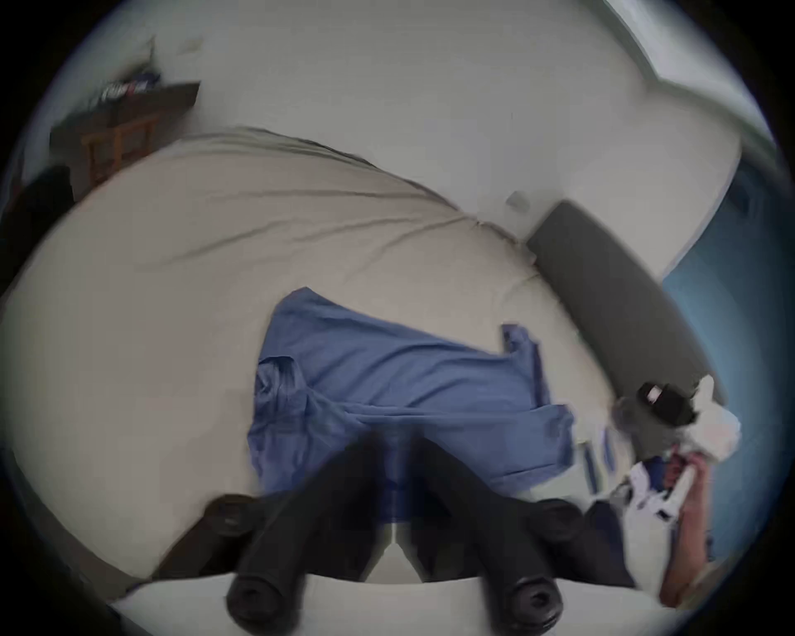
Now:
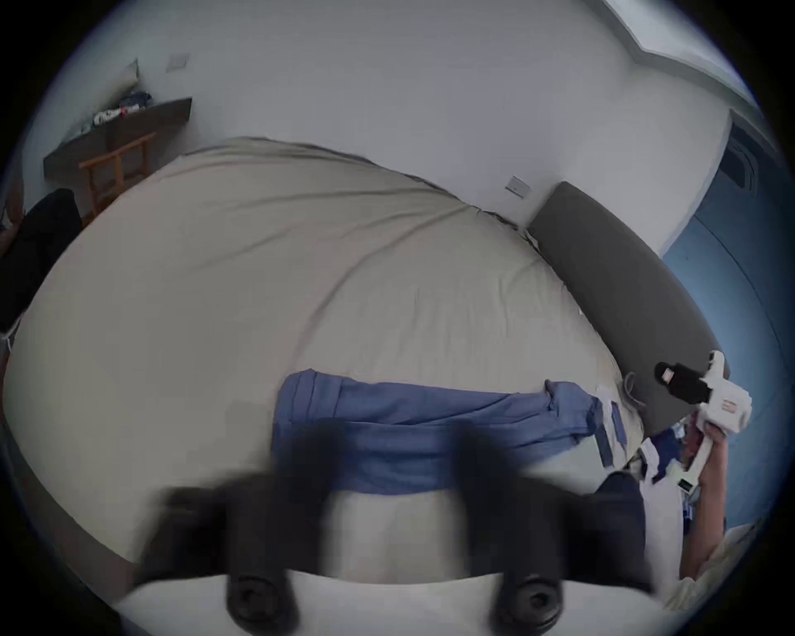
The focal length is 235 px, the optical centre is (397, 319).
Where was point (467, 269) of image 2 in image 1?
[460, 280]
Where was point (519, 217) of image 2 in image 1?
[517, 231]
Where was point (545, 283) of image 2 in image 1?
[541, 300]
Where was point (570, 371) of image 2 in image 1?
[563, 393]
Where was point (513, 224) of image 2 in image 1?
[511, 238]
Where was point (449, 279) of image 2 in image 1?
[439, 290]
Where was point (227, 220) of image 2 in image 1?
[209, 210]
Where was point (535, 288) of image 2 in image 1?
[530, 305]
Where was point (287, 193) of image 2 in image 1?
[276, 187]
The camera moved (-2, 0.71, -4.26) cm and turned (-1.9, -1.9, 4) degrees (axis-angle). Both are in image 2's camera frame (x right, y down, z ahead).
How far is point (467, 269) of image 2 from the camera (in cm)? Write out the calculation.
Same point in image 1: (460, 280)
Lens distortion: small
With the camera's turn undone = (460, 280) rotated by (1.9, 1.9, -4) degrees = (466, 267)
Disparity in y = 267 - 269 = -2 px, too small to triangulate
Depth ≈ 65.7 cm
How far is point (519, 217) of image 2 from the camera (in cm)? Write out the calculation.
Same point in image 1: (517, 231)
Lens distortion: too large to triangulate
Depth ≈ 141.3 cm
